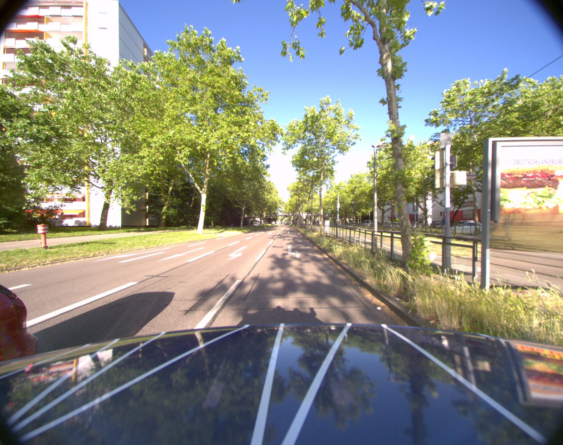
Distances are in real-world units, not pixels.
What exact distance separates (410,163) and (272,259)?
6.56 metres

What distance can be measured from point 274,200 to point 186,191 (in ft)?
87.5

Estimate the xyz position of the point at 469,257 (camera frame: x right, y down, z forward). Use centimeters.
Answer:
(339, 59, 360)

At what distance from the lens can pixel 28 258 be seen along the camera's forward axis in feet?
27.9

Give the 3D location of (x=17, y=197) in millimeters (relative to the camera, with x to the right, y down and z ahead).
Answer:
(-20790, -2116, 15530)

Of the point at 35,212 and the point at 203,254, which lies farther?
the point at 35,212

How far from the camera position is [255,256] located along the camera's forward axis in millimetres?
10123

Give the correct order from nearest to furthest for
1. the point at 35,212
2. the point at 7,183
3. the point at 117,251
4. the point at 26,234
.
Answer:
the point at 117,251, the point at 7,183, the point at 26,234, the point at 35,212

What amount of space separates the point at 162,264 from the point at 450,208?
10.7 metres

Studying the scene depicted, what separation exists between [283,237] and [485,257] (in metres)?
19.3

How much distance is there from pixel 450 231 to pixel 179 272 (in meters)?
8.73

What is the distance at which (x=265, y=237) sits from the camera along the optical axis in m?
23.0

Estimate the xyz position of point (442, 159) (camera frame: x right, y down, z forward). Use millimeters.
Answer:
(4575, -1857, 5670)

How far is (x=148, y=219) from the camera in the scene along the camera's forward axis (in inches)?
1648

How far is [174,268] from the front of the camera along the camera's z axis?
25.8ft

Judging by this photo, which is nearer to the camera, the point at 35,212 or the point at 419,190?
the point at 419,190

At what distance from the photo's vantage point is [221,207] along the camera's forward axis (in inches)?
1800

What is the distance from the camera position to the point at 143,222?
40979 millimetres

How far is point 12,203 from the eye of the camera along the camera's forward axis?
548 inches

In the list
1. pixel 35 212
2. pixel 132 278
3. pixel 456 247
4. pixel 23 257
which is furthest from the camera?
pixel 35 212

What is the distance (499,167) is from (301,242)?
44.1 feet

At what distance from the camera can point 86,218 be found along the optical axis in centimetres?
3387

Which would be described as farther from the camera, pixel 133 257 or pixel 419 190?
pixel 133 257
